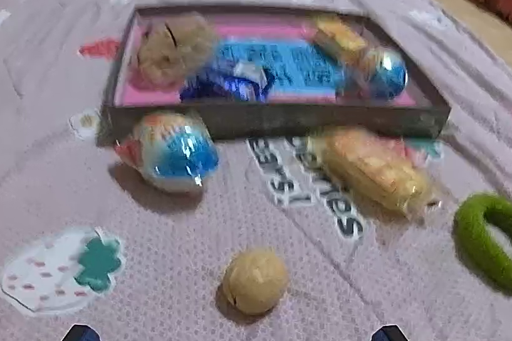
[request] Is the brown scrunchie's pixel column index in the image higher than the walnut's?
[reply] no
[request] If this photo were rotated 90 degrees clockwise, would the blue wrapper be below or above the blue foil ball?
[reply] above
[request] If this photo were flipped left to right, would the walnut appear to the left or right of the yellow snack pack?
[reply] right
[request] To push the brown scrunchie toward the blue foil ball, which side of the brown scrunchie does my hand go on, left or right, from the camera's view?
[reply] left
[request] Tracing a straight line with your finger from the yellow snack pack toward the blue wrapper, do you move left or right?
[reply] left
